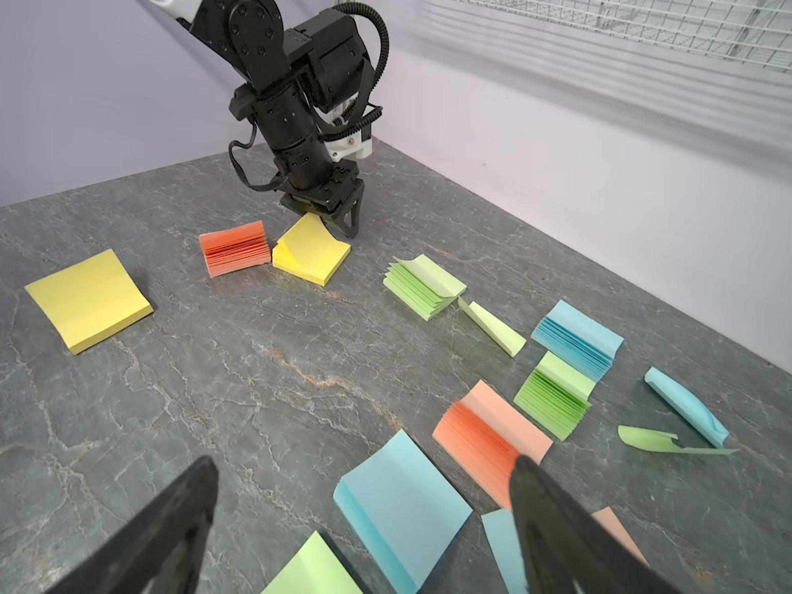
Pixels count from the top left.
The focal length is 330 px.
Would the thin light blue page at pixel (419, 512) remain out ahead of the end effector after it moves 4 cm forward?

Yes.

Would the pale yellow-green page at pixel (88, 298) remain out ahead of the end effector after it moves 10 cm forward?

Yes.

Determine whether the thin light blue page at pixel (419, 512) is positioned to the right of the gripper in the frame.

Yes.

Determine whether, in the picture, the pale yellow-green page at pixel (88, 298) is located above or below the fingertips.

Above.

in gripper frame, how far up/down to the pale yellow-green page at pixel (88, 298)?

7.3 cm down.

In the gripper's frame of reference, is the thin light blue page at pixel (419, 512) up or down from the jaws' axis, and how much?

16.0 cm down.

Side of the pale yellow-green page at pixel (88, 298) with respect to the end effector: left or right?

Left.

